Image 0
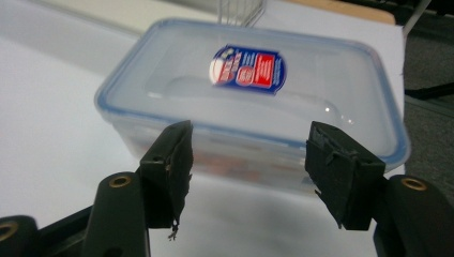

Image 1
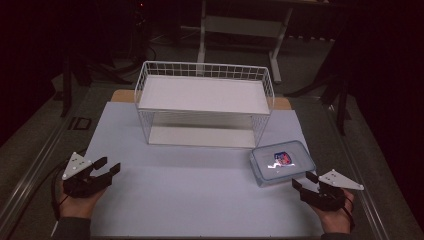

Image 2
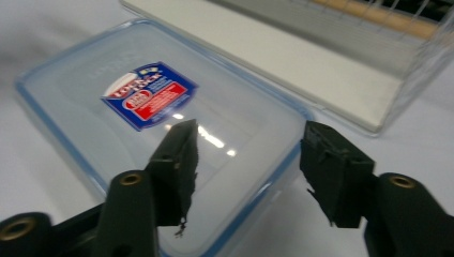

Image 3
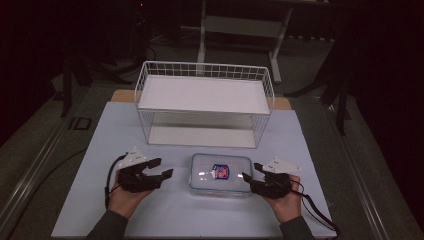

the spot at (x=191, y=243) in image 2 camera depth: 165 millimeters
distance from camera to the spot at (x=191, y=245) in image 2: 164 millimeters
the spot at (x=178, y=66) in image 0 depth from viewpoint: 181 millimeters
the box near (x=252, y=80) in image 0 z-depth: 157 millimeters
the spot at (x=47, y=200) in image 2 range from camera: 181 millimeters
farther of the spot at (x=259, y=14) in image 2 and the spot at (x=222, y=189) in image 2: The spot at (x=259, y=14) in image 2
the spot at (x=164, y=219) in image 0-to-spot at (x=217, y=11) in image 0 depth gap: 257 millimeters
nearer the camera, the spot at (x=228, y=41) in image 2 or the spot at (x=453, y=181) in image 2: The spot at (x=453, y=181) in image 2
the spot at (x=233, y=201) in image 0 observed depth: 180 millimeters
